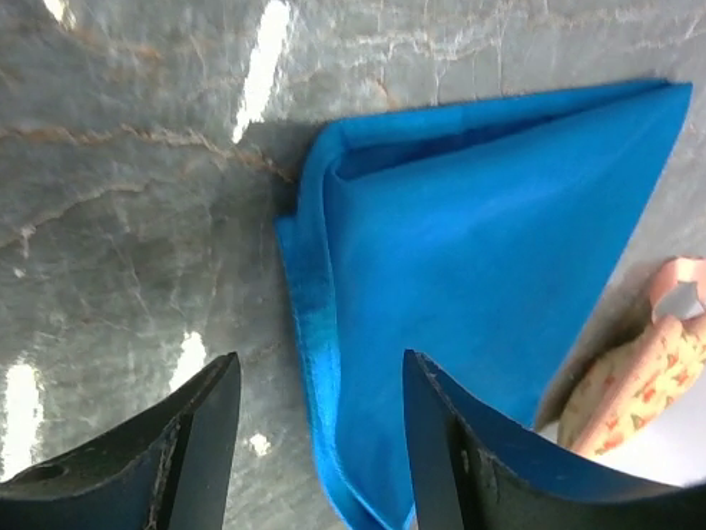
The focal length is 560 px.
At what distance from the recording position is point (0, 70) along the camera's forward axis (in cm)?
9.5

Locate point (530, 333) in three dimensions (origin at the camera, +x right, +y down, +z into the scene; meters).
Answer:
(0.098, 0.038, 0.314)

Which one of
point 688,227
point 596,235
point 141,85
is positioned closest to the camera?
point 141,85

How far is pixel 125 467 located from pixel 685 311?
25.68 inches

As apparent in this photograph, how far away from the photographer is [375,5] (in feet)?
0.467

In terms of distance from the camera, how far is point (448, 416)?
0.333 ft

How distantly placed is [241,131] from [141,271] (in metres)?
0.042

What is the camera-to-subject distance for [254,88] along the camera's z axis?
131 millimetres

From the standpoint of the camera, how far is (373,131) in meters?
0.163

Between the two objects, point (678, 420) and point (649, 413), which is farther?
point (678, 420)

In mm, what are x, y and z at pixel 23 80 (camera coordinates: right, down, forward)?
(-59, -33, 99)

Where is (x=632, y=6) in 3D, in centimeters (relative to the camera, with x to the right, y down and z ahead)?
(10.6, -9.8, 22.4)

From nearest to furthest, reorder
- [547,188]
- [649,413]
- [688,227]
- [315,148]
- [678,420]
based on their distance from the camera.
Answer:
[315,148] → [547,188] → [688,227] → [649,413] → [678,420]

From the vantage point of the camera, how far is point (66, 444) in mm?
148

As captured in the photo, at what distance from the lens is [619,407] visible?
0.439 m

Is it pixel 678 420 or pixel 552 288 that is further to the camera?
pixel 678 420

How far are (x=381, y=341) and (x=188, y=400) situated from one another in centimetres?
11.6

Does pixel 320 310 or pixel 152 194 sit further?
pixel 320 310

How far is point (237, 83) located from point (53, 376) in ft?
0.275

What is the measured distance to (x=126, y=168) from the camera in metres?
0.120

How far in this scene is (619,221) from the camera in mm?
308

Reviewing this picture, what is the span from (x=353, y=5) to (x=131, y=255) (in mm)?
80

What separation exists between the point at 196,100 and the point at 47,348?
6.8 cm
